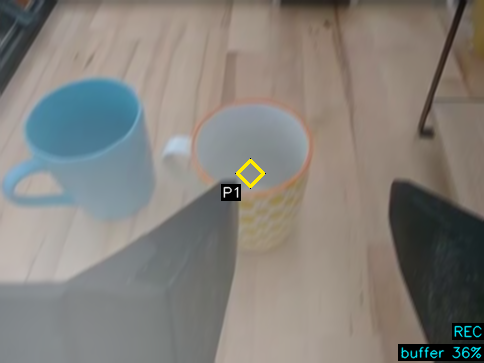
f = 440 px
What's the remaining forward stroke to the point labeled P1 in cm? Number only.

21.2

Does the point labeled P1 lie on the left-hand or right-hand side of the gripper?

left

